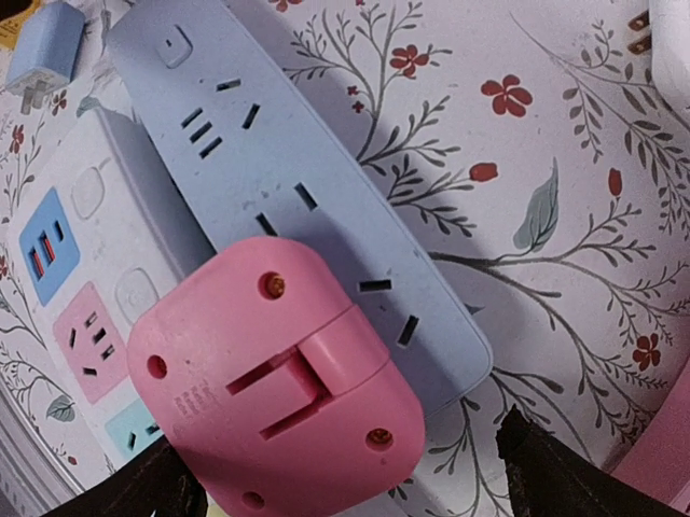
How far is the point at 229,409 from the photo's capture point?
0.075 metres

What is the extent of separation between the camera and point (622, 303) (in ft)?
0.334

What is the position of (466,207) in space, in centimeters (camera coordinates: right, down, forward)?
(3.8, -1.5, 11.1)

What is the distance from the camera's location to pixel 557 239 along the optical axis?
0.348 feet

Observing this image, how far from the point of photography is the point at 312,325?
7.4 centimetres

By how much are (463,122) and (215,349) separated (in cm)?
9.9

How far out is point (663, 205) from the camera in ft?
0.322

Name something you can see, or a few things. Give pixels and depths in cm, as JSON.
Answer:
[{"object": "pale blue power strip", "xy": [271, 162], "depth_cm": 9.3}, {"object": "pink plug", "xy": [275, 377], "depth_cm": 7.4}]

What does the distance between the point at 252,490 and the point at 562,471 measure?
0.071 m

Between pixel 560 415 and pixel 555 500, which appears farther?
pixel 560 415

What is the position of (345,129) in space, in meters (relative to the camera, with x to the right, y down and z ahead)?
(0.000, -0.042, 0.118)

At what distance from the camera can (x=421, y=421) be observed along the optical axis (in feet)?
0.240

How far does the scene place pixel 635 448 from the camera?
0.300ft

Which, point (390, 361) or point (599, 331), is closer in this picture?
point (390, 361)

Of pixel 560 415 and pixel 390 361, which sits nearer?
pixel 390 361

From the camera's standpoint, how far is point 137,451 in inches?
3.92

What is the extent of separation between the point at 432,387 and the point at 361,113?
0.287 feet

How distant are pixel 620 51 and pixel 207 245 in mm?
166
